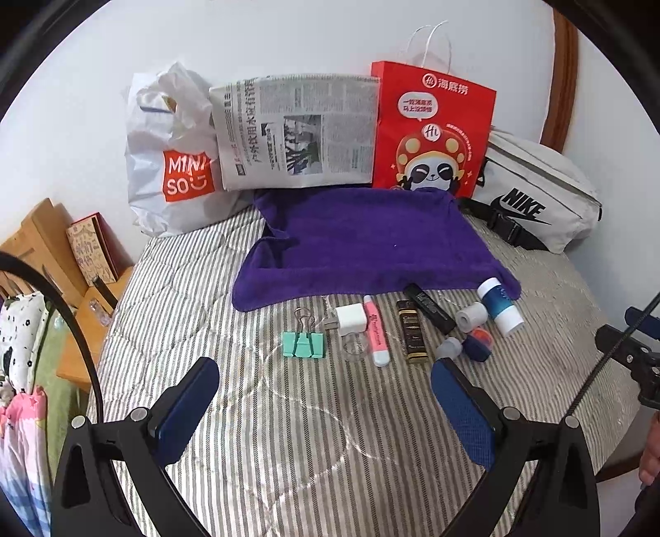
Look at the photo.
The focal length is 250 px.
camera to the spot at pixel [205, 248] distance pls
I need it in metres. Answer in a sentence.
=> The depth of the spot at pixel [205, 248] is 0.378 m.
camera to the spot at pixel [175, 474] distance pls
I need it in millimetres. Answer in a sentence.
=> From where the picture was taken, the spot at pixel [175, 474] is about 159 mm away.
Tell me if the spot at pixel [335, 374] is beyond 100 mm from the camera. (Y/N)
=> Y
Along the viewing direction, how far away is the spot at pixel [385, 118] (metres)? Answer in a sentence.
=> In this image, the depth of the spot at pixel [385, 118] is roughly 0.347 m.
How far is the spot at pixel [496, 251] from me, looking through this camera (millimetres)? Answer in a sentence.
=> In this image, the depth of the spot at pixel [496, 251] is roughly 381 mm.
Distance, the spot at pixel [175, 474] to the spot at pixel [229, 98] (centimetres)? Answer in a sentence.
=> The distance from the spot at pixel [175, 474] to the spot at pixel [229, 98] is 49.1 cm.
